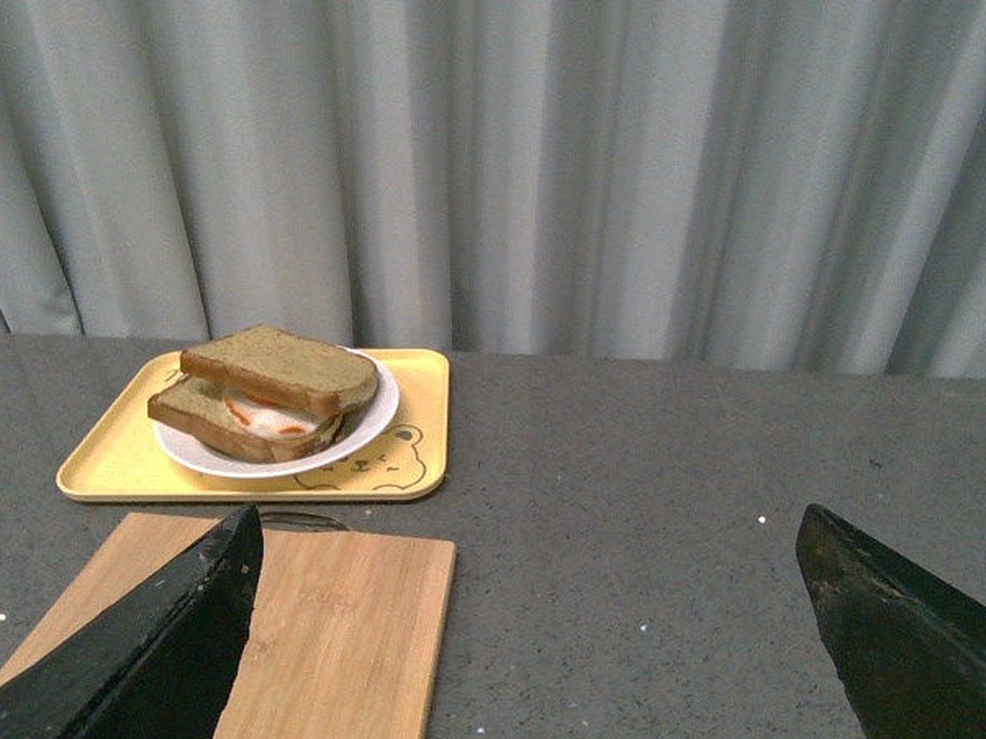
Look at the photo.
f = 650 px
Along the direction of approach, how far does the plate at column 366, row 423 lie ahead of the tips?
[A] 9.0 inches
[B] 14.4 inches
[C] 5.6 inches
B

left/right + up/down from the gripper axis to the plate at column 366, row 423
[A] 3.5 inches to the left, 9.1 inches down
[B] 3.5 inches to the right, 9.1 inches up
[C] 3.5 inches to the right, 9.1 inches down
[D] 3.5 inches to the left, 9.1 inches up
A

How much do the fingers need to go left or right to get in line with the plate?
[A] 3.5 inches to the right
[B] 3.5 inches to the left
B

